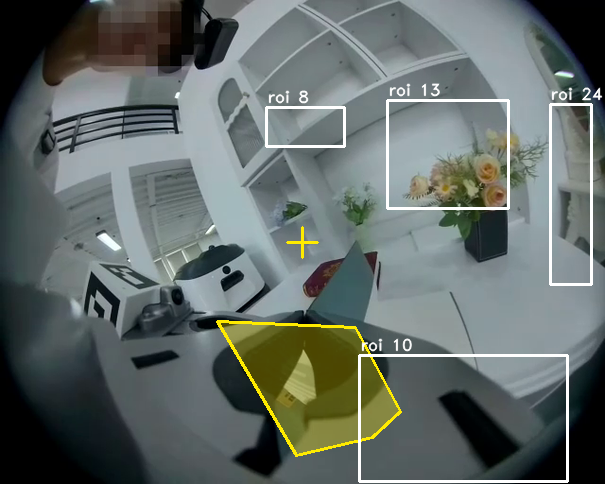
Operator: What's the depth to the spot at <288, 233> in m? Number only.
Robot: 0.770
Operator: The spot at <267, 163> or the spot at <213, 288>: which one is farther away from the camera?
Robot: spot at <213, 288>
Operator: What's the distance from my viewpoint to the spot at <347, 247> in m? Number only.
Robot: 0.662
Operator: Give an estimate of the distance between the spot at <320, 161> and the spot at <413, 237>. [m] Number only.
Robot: 0.545
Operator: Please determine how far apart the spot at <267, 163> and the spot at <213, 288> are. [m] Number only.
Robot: 0.745
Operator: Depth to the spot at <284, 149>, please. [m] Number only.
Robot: 0.471
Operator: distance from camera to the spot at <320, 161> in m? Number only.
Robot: 0.654
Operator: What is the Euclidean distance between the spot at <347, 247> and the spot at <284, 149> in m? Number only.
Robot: 0.497
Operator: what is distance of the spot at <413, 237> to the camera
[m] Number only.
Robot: 0.482
